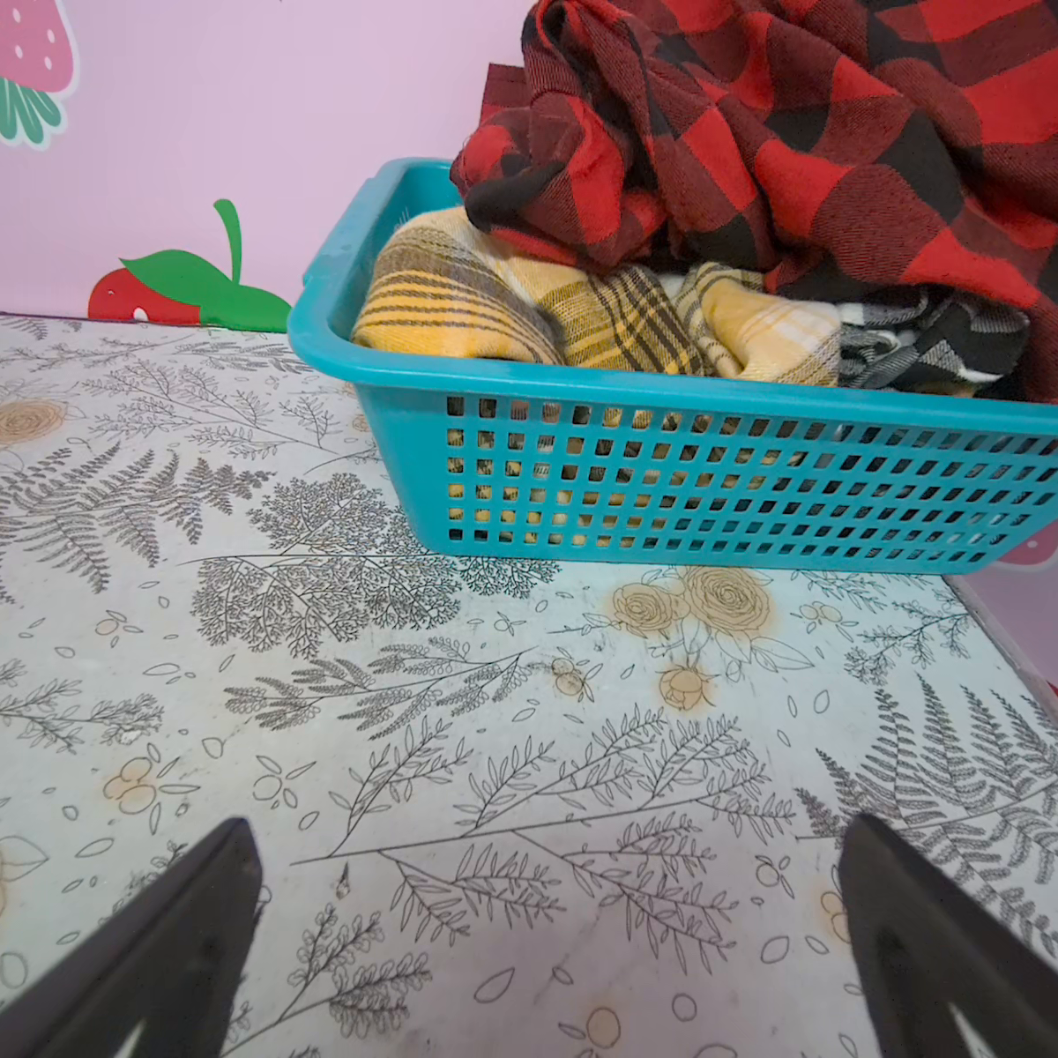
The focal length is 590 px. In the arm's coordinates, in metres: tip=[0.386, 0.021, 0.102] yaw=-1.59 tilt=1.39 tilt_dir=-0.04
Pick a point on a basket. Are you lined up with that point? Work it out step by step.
Basket: at (573, 465)
Spot straight below the gripper: (506, 1035)
Error right in the picture ≈ 0.014 m
Error up in the picture ≈ 0.144 m
Picture right, in the arm's axes = (cos(yaw), sin(yaw)) = (cos(-1.59), sin(-1.59)) = (-0.019, -1.000)
Picture up, in the arm's axes = (-sin(yaw), cos(yaw)) = (1.000, -0.019)
Move = error right × picture right + error up × picture up = 0.014 × (-0.019, -1.000) + 0.144 × (1.000, -0.019) = (0.144, -0.017) m
New position = tip + move = (0.386, 0.021) + (0.144, -0.017) = (0.530, 0.004) m
Length of the move = √(0.144² + (-0.017)²) = 0.145 m
Lined up (within 0.02 m)? 0.145 ≥ 0.02, so no
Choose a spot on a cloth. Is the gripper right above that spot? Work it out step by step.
Cloth: at (462, 299)
Spot straight below the gripper: (506, 1035)
Error right in the picture ≈ -0.031 m
Error up in the picture ≈ 0.167 m
Picture right, in the arm's axes = (cos(yaw), sin(yaw)) = (cos(-1.59), sin(-1.59)) = (-0.019, -1.000)
Picture up, in the arm's axes = (-sin(yaw), cos(yaw)) = (1.000, -0.019)
Move = error right × picture right + error up × picture up = -0.031 × (-0.019, -1.000) + 0.167 × (1.000, -0.019) = (0.168, 0.028) m
New position = tip + move = (0.386, 0.021) + (0.168, 0.028) = (0.554, 0.049) m
Length of the move = √(0.168² + 0.028²) = 0.170 m
Lined up (within 0.02 m)? 0.170 ≥ 0.02, so no
